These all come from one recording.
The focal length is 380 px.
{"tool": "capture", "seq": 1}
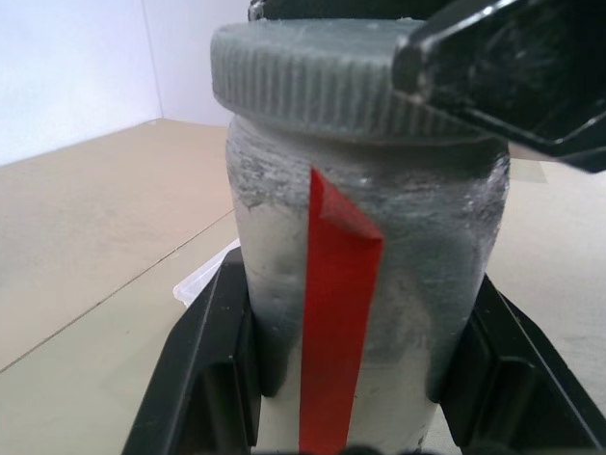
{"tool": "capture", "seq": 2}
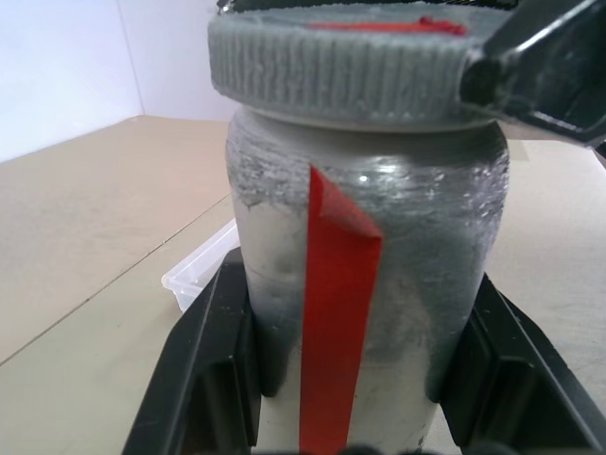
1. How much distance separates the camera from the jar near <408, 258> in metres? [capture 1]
Close to 0.054 meters.
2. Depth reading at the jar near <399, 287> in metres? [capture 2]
About 0.055 meters from the camera.
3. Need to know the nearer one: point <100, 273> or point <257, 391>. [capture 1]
Point <257, 391> sits closer.
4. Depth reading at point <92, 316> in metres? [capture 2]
0.257 meters, roughly.
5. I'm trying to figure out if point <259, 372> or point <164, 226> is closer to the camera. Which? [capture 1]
Point <259, 372>.
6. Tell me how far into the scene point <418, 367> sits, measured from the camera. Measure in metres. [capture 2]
The depth is 0.063 meters.
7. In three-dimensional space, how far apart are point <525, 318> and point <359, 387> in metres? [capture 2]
Estimated: 0.031 meters.
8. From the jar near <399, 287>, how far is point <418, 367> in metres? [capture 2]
Roughly 0.018 meters in a straight line.
